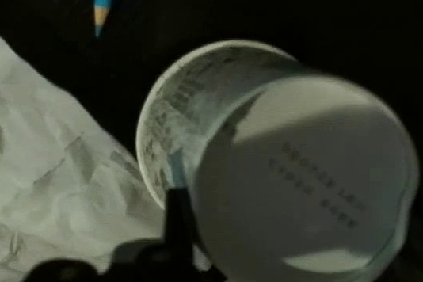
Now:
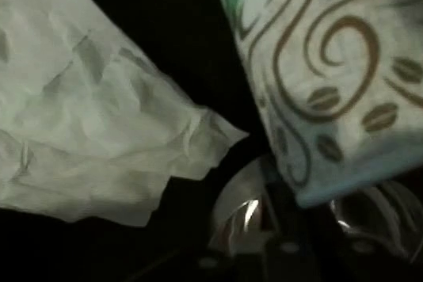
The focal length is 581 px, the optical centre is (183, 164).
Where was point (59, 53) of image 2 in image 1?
[52, 151]
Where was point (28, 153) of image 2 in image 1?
[18, 240]
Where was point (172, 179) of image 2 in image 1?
hidden
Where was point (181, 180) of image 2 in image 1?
hidden
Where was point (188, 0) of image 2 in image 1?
hidden
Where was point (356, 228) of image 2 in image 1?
out of view
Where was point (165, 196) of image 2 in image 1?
out of view
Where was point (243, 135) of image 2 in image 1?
hidden
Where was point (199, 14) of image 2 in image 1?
hidden
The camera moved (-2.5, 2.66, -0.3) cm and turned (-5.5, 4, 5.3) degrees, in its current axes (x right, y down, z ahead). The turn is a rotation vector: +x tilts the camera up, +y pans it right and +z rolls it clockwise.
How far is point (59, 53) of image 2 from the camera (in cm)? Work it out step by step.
Match in image 1: (52, 151)
Lens distortion: small
With the camera's turn undone = (52, 151) rotated by (5.5, -4, -5.3) degrees = (4, 109)
Disparity in y = 109 − 53 = 56 px
Pixels from centre = 109 − 164 = -55 px
Depth = (focal length × move down − pixels from centre × move ahead) / disparity = (581 × 2.66 − (-55) × (-0.3)) / 56 = (1545.46 − 16.5) / 56 = 1528.96 / 56 = 27.3 cm
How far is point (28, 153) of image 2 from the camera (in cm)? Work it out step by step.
Match in image 1: (18, 240)
Lens distortion: small
With the camera's turn undone = (18, 240) rotated by (5.5, -4, -5.3) degrees = (-20, 202)
Disparity in y = 202 − 153 = 49 px
Pixels from centre = 202 − 164 = 38 px
Depth = (focal length × move down − pixels from centre × move ahead) / disparity = (581 × 2.66 − 38 × (-0.3)) / 49 = (1545.46 − (-11.4)) / 49 = 1556.86 / 49 = 31.8 cm
